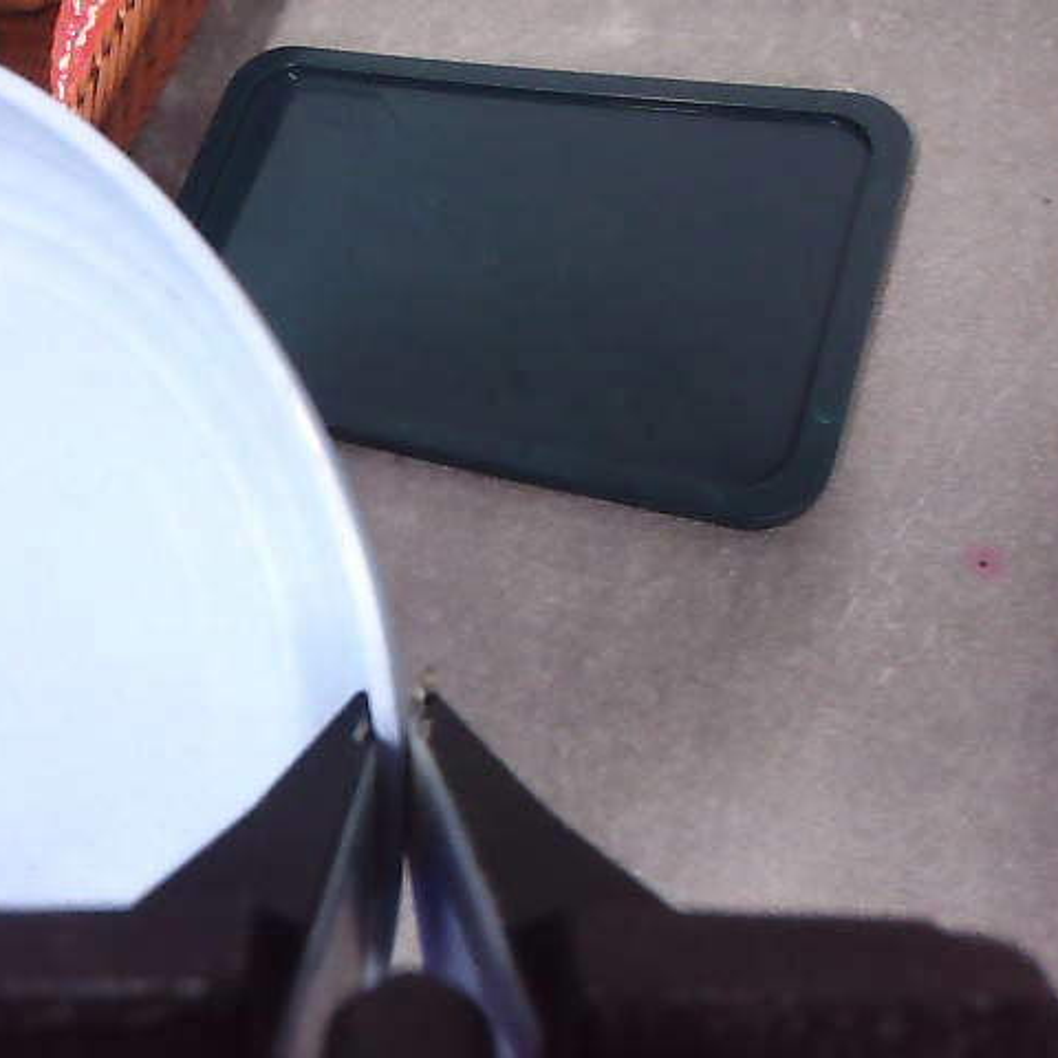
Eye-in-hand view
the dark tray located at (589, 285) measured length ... 10.3 in
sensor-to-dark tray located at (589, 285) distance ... 13.8 in
